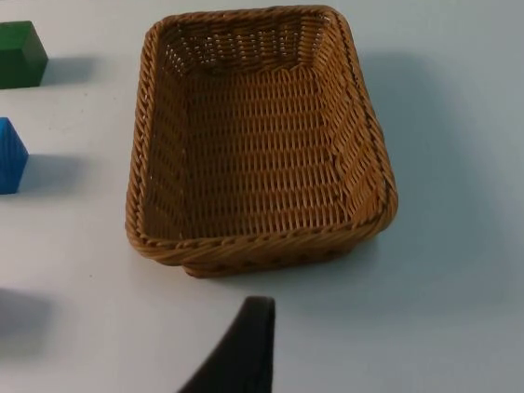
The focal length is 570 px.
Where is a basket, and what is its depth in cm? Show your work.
Position in the image: (154, 160)
Opposite edges: (131, 154), (379, 123)
Apparent size = √((379 - 131)² + (154 - 123)²) = 250 px
True size ≈ 19.9 cm
Depth = focal length × true size / apparent size = 570 × 19.9 / 250 = 45.4 cm
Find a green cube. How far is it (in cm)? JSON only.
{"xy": [20, 52], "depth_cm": 57.8}
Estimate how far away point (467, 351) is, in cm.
40.2
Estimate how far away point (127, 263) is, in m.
0.459
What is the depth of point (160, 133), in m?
0.485
